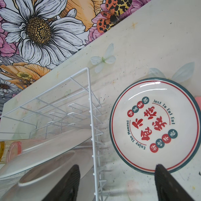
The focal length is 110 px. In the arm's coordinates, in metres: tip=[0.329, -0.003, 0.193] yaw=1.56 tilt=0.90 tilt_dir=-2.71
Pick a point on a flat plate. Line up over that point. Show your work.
Flat plate: pixel (156, 125)
Spot straight below the gripper: (154, 155)
Offset right in the image ≈ 0.008 m
Offset up in the image ≈ 0.059 m
Image right, in the arm's axes = (cos(yaw), sin(yaw)) = (cos(1.56), sin(1.56)) = (0.011, 1.000)
Image up, in the arm's axes = (-sin(yaw), cos(yaw)) = (-1.000, 0.011)
Move = offset right · image right + offset up · image up = 0.008 · (0.011, 1.000) + 0.059 · (-1.000, 0.011) = (-0.059, 0.009) m
Goal = tip + move = (0.329, -0.003) + (-0.059, 0.009) = (0.270, 0.006) m
Distance to move = √((-0.059)² + 0.009²) = 0.060 m
Lined up already (within 0.02 m)? 0.060 ≥ 0.02, so no
